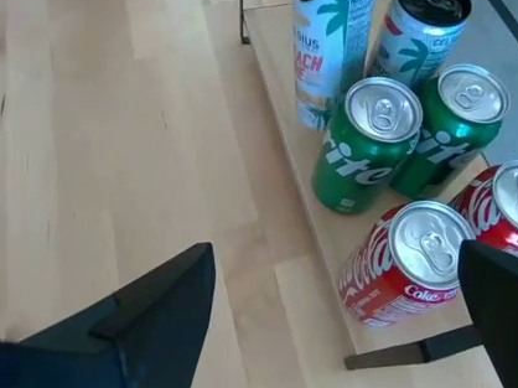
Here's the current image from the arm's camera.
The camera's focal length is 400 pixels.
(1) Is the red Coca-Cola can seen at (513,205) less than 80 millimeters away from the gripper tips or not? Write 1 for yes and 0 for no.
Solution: 0
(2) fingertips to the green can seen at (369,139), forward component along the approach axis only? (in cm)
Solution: ~16.8 centimeters.
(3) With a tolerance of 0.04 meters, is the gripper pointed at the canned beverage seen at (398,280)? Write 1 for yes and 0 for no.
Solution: 0
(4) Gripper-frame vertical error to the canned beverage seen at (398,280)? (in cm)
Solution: 7.3 centimeters down.
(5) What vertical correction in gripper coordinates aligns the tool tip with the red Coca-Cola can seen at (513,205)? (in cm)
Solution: 4.1 centimeters down.
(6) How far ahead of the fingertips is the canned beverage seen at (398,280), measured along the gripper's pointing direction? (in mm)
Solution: ~106 millimeters.
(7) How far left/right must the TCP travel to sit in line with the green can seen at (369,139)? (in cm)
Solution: 3.8 centimeters to the right.
